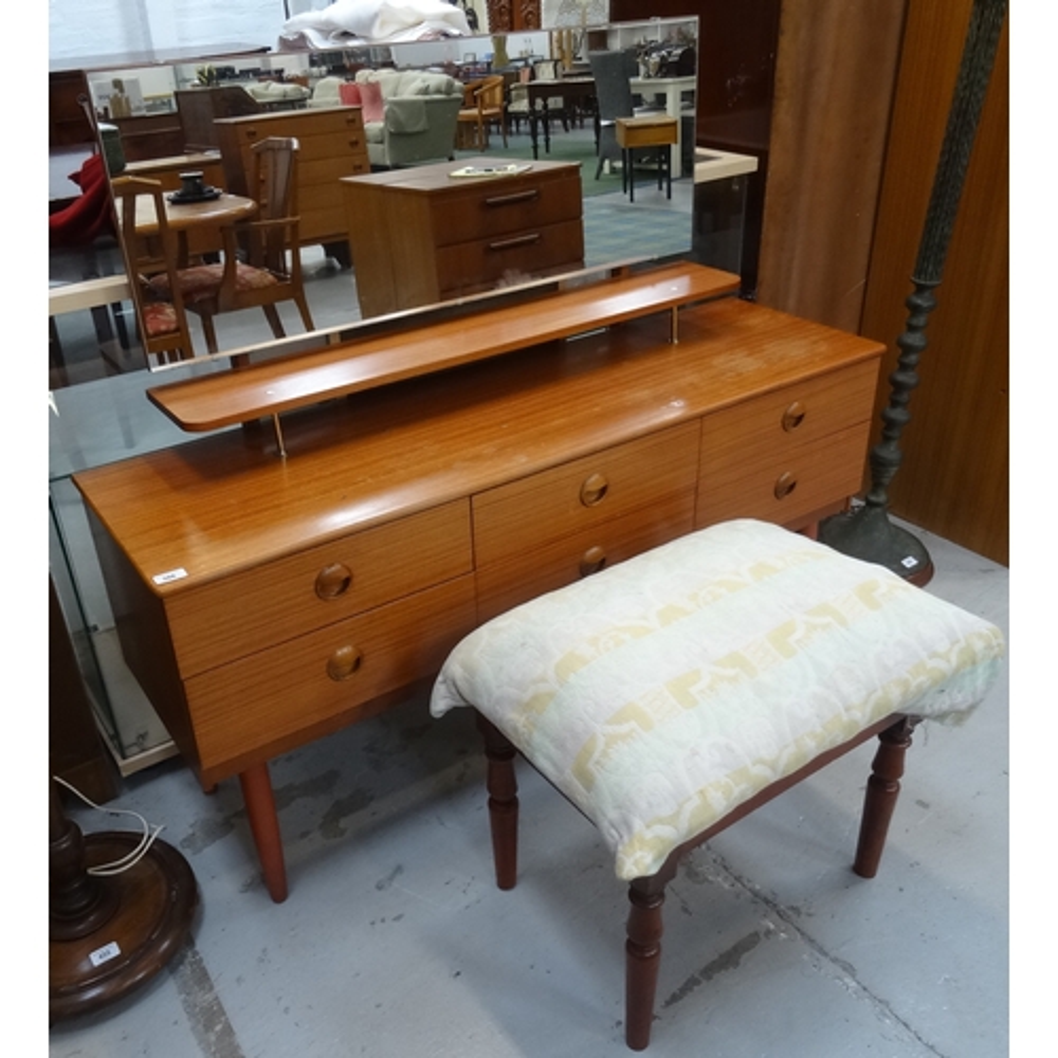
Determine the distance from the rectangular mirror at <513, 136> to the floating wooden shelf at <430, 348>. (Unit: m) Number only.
0.45
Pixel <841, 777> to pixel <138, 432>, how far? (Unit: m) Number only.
1.46
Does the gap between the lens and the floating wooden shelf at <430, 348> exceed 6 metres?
no
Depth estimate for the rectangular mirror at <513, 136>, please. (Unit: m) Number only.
2.77
